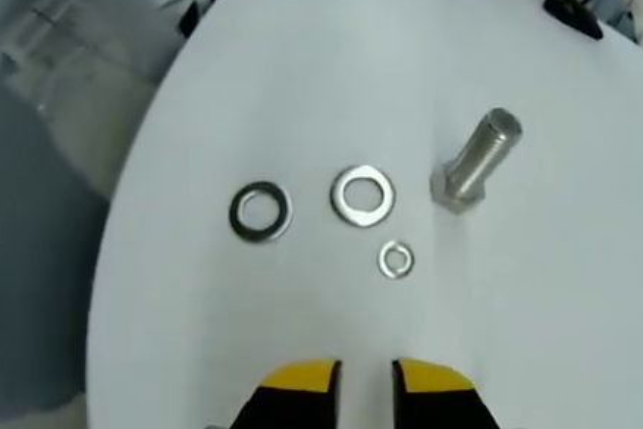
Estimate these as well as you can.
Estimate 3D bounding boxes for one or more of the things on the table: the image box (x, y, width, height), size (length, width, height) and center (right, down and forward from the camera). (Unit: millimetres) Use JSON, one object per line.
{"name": "silver metal bolt", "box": [430, 107, 93, 107], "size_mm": [26, 23, 66], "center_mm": [72, -23, 140]}

